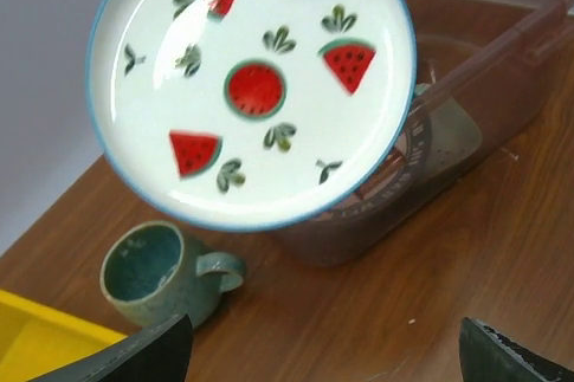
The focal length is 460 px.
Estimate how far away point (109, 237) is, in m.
0.59
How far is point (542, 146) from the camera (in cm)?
48.4
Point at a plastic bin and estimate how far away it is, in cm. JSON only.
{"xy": [487, 51], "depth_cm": 34.7}
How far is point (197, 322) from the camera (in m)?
0.46
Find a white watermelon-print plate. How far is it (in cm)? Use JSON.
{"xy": [250, 96], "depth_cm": 29.4}
